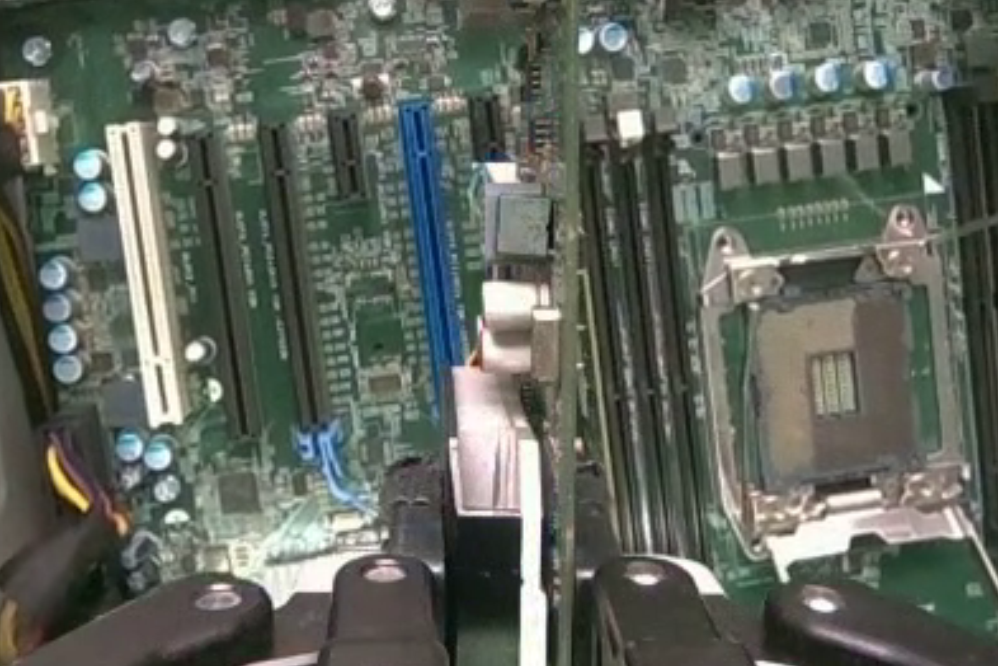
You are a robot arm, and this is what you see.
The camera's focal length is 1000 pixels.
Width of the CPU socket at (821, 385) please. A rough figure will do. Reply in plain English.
My estimate is 8 centimeters.

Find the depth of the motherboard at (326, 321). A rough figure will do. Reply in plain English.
Roughly 30 centimeters from the viewpoint.

